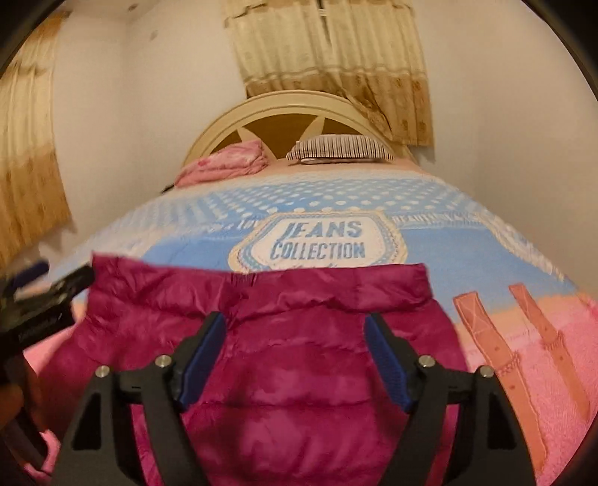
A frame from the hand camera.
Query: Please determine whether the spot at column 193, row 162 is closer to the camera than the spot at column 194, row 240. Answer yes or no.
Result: no
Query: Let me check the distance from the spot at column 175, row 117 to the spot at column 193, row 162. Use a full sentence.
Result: The segment joining the spot at column 175, row 117 and the spot at column 193, row 162 has a length of 74.7 cm.
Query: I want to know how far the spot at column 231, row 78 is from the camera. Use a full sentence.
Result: The camera sees the spot at column 231, row 78 at a depth of 134.4 cm.
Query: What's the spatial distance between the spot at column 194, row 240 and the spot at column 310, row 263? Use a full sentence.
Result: Taking depth into account, the spot at column 194, row 240 and the spot at column 310, row 263 are 30.5 cm apart.
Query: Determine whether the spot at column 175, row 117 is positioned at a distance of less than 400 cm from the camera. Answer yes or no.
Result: yes
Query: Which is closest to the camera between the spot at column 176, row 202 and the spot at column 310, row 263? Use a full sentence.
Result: Checking the spot at column 176, row 202 against the spot at column 310, row 263, the one with less depth is the spot at column 310, row 263.
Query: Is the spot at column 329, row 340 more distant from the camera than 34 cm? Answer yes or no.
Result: no
